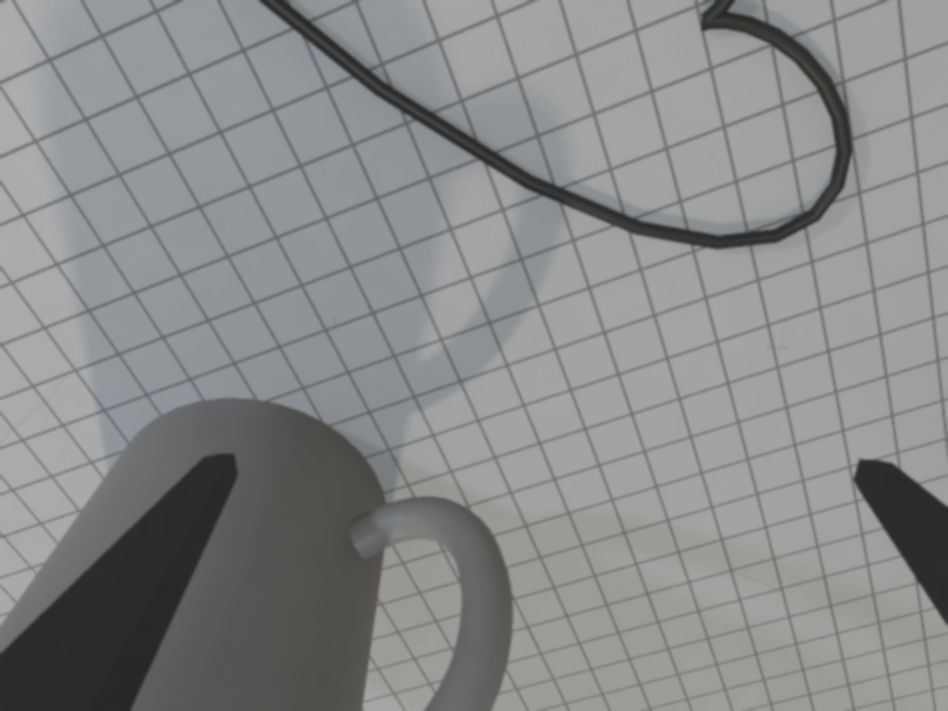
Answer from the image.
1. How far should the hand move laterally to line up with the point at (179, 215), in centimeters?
left: 7.8 cm
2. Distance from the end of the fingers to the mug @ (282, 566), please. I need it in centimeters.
approx. 6.9 cm
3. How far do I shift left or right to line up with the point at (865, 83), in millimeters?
right: 71 mm
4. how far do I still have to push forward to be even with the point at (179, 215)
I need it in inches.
approx. 2.9 in
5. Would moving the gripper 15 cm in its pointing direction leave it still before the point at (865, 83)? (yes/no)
no
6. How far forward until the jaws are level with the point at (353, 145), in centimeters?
approx. 7.6 cm
